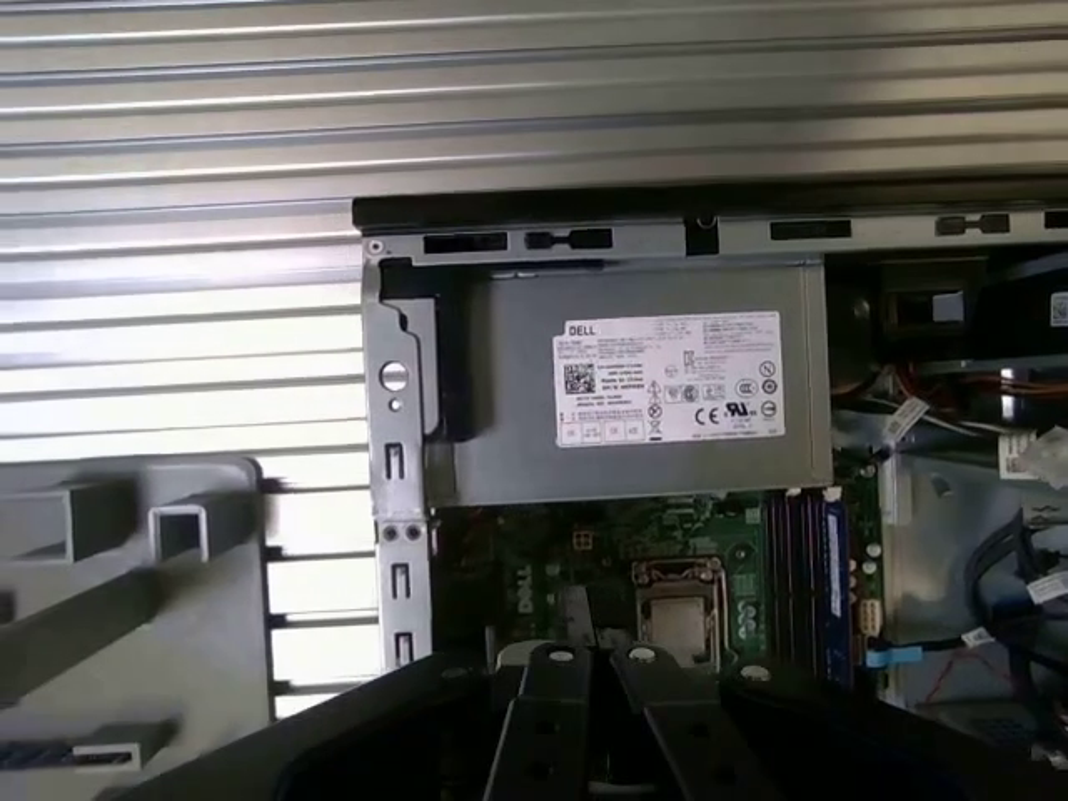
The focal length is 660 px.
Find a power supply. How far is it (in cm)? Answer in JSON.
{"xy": [668, 419], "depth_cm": 22.4}
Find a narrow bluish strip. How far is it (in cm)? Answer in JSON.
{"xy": [830, 576], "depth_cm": 35.3}
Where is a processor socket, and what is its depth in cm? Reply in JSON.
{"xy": [676, 609], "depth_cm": 36.6}
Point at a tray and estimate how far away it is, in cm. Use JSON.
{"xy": [136, 569], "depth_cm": 37.1}
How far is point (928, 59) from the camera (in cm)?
37.6
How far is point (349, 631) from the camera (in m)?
0.38
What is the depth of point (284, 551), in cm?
37.9
